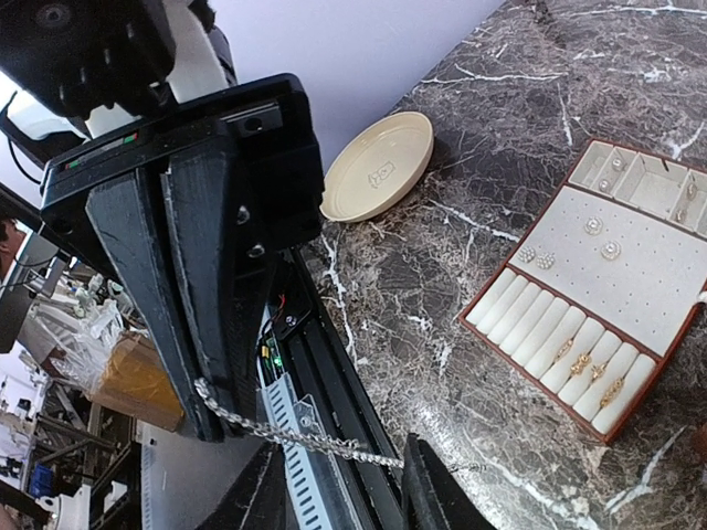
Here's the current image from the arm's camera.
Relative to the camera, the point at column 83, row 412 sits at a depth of 275.7 centimeters.
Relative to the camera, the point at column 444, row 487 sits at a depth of 6.8 centimeters.
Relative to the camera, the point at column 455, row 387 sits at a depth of 28.9 centimeters.
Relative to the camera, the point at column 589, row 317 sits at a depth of 21.9 centimeters.
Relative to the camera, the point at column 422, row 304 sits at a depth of 35.9 centimeters.
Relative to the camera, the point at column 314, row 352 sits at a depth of 42.9 centimeters.
